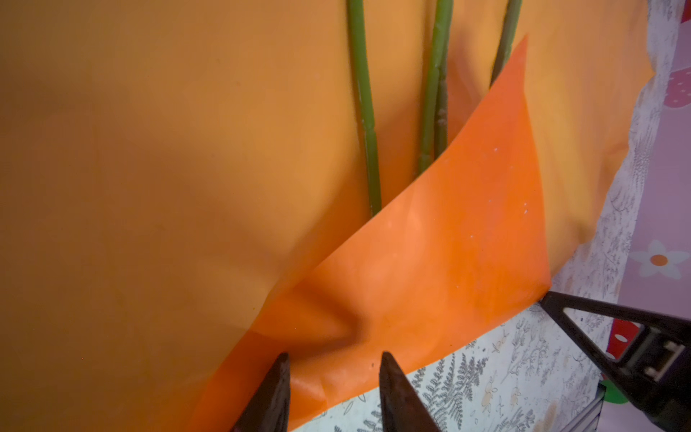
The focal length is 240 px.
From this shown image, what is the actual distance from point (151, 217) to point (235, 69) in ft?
0.155

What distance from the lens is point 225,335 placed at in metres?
0.083

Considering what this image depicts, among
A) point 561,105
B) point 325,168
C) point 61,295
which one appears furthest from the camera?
point 561,105

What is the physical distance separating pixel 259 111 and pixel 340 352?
0.315 feet

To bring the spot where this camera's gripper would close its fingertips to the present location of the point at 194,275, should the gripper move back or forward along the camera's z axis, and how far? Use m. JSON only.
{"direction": "back", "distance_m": 0.018}

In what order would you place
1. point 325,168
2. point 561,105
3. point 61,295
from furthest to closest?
point 561,105, point 325,168, point 61,295

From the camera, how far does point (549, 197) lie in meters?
0.192

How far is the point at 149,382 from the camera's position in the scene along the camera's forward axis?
2.90 inches

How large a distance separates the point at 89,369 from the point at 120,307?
0.017 m

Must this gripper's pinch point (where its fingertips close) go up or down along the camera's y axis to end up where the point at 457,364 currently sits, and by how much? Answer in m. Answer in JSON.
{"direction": "down", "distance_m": 0.039}

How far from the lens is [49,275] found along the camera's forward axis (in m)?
0.059

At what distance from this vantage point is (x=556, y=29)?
163mm

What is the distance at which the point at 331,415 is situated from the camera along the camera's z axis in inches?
4.51

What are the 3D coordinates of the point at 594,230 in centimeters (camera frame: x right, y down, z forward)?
(30.3, 0.4, 28.2)

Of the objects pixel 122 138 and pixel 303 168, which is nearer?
pixel 122 138

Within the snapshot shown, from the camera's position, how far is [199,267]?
0.251 feet

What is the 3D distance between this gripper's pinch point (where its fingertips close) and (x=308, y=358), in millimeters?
12

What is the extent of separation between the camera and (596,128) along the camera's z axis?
0.726 feet

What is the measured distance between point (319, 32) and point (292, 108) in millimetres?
27

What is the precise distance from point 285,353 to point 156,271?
5.3 cm

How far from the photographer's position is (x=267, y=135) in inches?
3.15

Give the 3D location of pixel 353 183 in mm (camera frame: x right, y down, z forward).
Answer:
(7, -16, 100)

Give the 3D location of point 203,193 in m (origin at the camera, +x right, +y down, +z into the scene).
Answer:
(-0.040, -0.009, 0.074)

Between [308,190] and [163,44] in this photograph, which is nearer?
[163,44]

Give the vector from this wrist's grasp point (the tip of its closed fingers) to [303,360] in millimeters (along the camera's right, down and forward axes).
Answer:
(-13, 1, 5)

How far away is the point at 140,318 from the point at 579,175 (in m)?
0.322

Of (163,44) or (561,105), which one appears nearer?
(163,44)
